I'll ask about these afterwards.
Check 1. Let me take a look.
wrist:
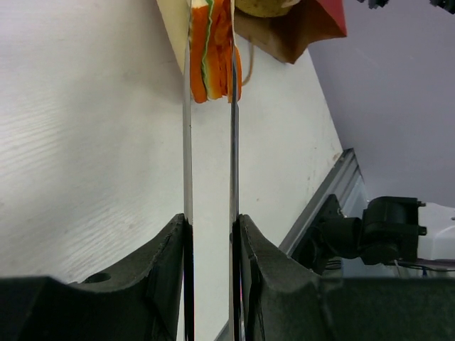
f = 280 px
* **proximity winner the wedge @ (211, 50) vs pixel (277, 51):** wedge @ (211, 50)
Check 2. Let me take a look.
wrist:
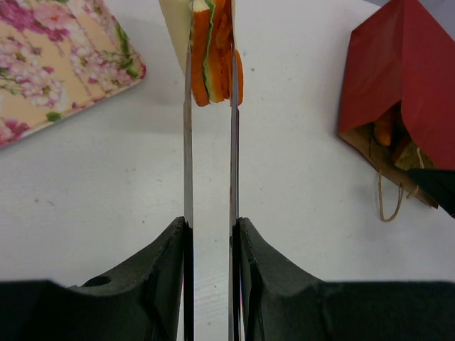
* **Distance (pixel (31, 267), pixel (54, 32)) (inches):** 9.4
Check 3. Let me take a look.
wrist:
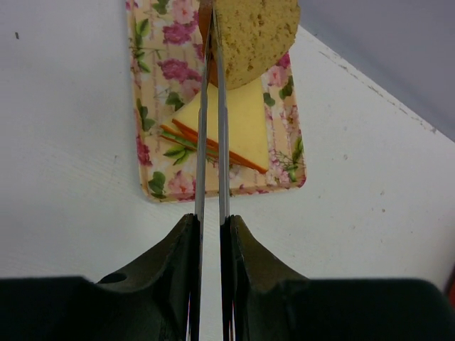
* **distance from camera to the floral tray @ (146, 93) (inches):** 12.3
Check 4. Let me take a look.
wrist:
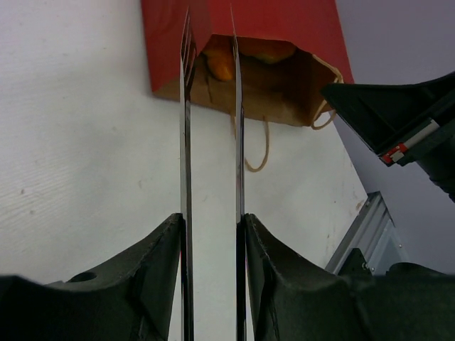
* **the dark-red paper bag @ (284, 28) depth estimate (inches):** 11.9
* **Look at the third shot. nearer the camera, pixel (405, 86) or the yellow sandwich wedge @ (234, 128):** yellow sandwich wedge @ (234, 128)
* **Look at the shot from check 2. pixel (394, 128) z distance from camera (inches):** 20.5
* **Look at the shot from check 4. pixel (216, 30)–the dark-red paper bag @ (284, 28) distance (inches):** 4.0
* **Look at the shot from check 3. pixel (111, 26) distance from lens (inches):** 12.3
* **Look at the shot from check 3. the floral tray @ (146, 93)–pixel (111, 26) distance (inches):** 3.4
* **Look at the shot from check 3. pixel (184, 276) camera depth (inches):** 4.0
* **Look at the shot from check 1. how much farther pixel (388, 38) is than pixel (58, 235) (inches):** 13.7
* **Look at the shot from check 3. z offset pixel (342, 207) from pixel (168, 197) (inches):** 4.1
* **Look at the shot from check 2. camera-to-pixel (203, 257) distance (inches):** 12.9
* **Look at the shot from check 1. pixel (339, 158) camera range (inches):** 25.1
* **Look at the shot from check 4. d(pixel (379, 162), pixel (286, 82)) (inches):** 12.5
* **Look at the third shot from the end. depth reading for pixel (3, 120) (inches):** 10.1
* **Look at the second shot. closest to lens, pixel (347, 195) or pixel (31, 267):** pixel (31, 267)
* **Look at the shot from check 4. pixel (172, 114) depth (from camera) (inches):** 13.5
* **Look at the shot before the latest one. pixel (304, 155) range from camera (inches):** 14.5
